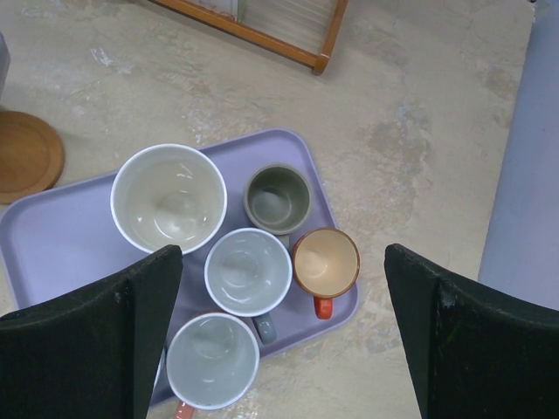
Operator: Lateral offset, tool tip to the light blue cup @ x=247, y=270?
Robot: left: 0.037 m
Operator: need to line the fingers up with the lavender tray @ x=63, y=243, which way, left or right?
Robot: left
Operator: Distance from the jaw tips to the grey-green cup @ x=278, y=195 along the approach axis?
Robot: roughly 0.161 m
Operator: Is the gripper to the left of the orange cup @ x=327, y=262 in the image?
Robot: yes
